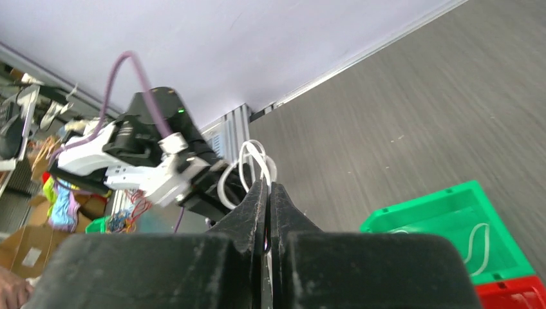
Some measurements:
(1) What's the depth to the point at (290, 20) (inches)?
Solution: 25.7 inches
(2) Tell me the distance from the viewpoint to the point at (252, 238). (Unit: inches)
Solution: 2.9 inches
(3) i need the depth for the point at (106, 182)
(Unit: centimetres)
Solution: 52.1 centimetres
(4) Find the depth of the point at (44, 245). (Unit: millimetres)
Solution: 2208 millimetres
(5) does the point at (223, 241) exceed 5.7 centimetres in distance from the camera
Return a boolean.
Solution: False
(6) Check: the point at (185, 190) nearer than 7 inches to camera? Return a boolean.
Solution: False
